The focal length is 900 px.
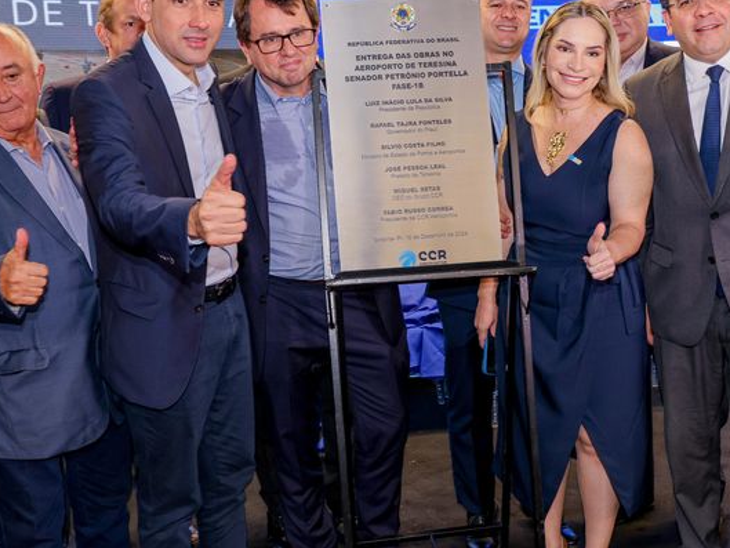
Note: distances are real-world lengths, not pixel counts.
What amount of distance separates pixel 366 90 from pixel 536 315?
2.61 ft

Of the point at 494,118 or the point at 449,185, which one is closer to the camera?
the point at 449,185

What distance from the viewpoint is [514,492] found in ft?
8.99

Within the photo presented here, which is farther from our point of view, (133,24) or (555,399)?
(133,24)

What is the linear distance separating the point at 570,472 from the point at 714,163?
6.23 ft

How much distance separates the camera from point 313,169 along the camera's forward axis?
2672 mm

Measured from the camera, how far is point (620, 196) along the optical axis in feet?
7.69

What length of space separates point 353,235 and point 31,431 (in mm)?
890

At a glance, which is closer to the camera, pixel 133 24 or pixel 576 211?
pixel 576 211

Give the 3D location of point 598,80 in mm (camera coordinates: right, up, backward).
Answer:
(630, 521, -2391)

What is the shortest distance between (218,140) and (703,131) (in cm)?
132

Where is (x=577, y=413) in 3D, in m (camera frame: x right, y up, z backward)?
(0.59, -0.39, -2.46)

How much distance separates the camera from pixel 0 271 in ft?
6.66

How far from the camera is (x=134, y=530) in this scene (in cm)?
357

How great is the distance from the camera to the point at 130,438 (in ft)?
8.11

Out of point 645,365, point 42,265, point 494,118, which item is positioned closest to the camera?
point 42,265

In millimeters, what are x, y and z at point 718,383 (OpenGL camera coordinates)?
(1023, -316, -2534)

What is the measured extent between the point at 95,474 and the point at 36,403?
1.14ft

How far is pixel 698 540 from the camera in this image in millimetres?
2606

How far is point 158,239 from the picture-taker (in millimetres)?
1987

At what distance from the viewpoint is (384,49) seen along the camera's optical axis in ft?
7.29

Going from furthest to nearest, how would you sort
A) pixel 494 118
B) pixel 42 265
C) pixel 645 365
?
1. pixel 494 118
2. pixel 645 365
3. pixel 42 265

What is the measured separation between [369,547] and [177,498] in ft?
1.88
